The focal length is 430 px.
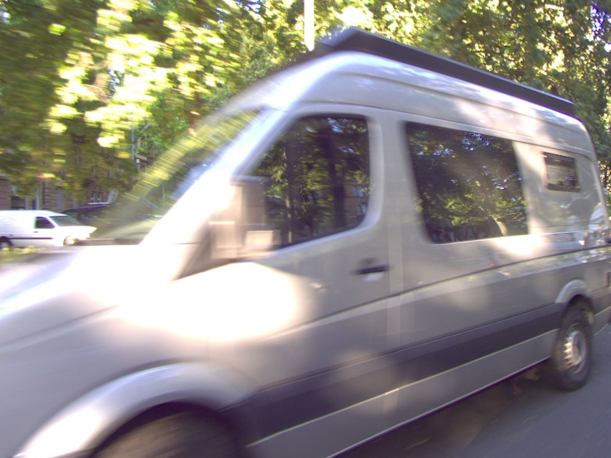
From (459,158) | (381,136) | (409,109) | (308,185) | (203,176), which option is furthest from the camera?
(459,158)

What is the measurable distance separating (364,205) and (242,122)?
83 cm

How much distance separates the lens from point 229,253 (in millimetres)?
3753

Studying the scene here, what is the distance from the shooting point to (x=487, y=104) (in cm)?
331

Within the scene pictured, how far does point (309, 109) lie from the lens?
7.64ft

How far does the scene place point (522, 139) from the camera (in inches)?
140

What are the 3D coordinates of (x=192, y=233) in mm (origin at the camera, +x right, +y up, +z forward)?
(-476, -16, 1872)

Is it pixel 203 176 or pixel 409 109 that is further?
pixel 409 109

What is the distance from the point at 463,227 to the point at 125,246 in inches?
83.8

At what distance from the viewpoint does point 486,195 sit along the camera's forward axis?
3.02 metres

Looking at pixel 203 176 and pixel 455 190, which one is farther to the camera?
pixel 455 190

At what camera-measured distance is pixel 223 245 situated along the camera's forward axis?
150 inches

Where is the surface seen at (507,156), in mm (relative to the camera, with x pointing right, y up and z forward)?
(1614, 556, 3331)

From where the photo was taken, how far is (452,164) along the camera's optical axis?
285 cm

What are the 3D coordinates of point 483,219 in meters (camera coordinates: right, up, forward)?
(1.21, 0.06, 2.85)

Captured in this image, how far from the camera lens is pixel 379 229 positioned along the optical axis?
8.11 feet

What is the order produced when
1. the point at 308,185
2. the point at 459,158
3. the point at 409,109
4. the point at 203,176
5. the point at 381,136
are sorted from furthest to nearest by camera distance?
1. the point at 459,158
2. the point at 409,109
3. the point at 381,136
4. the point at 308,185
5. the point at 203,176

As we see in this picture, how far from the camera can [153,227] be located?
192 cm

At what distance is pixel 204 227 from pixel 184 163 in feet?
5.80

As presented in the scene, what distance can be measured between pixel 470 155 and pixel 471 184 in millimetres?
205

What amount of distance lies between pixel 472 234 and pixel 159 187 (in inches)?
93.5

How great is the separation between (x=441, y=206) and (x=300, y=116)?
1126 millimetres

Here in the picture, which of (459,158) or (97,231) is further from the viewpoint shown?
(459,158)
